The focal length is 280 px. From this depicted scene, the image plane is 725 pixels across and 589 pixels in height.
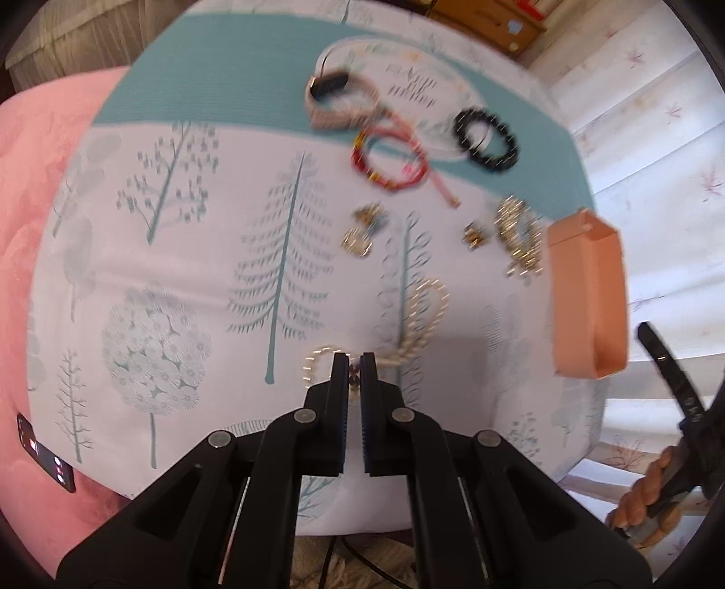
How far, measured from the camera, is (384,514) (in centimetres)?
15.2

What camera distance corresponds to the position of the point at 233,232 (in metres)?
0.164

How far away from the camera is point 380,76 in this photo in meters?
0.227

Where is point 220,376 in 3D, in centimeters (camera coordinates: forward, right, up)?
(14.6, -8.1, -5.5)

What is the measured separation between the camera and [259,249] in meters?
0.166

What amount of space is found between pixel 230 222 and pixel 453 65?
0.351 m

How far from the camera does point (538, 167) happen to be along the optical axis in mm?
269

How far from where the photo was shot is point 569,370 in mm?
189

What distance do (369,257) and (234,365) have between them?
111mm

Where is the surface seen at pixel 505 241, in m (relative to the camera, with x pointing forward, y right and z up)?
(0.221, 0.134, 0.039)

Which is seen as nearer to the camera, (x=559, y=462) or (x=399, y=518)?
(x=399, y=518)

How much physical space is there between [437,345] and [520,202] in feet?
0.583

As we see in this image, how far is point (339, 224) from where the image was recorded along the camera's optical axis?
183 millimetres

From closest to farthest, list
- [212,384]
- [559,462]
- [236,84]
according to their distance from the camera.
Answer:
[212,384], [236,84], [559,462]

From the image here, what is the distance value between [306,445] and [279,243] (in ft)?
0.423

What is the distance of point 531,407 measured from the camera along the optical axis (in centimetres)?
20.2

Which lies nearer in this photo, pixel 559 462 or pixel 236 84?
pixel 236 84
